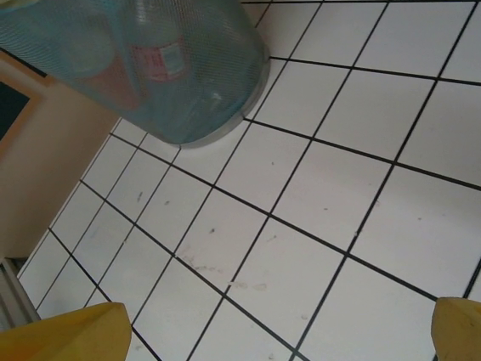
The estimated width of the red-and-white label is 4.5 cm.
